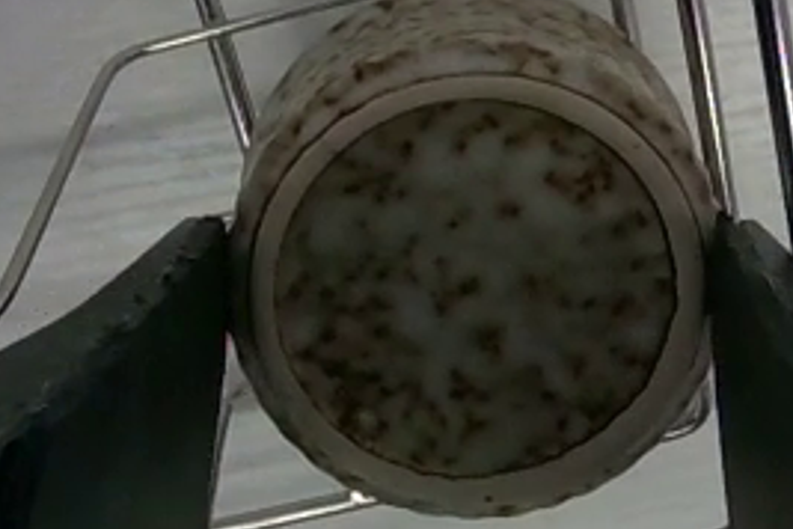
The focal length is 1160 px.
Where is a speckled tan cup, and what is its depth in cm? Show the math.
Position in the image: (473, 263)
Edges: (233, 248), (705, 248)
Span in the image = 705 - 233 = 472 px
Actual span ≈ 5.5 cm
Depth = focal length * actual span / span in the image = 1160 * 5.5 / 472 = 13.5 cm
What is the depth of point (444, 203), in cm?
13.1
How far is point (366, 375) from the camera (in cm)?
13.8
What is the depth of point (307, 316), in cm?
13.7
